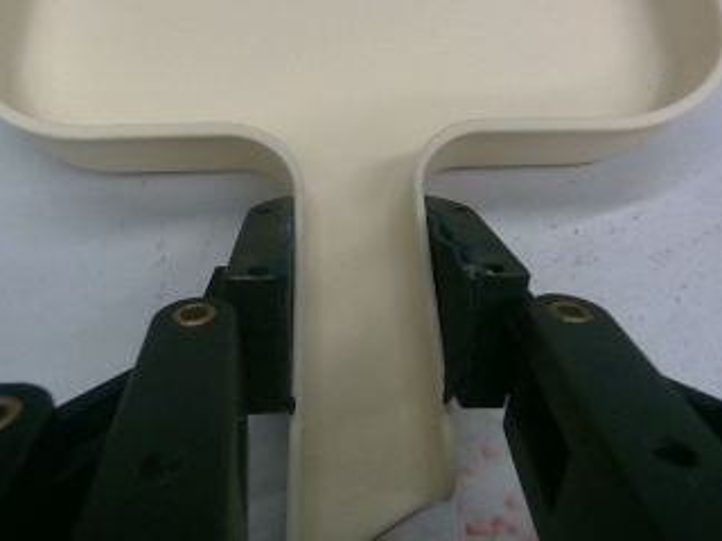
The camera sees pixel [134, 32] at a depth of 0.119 meters.
Between pixel [465, 479] and pixel [305, 39], the object deeper in the scene is pixel [305, 39].
Pixel [499, 154] and pixel [465, 479] sit about 0.066 meters from each other.
The scene depth at pixel [499, 154] is 0.105 meters.
In this photo, of pixel [630, 264] and pixel [526, 120], the more distant one is pixel [630, 264].
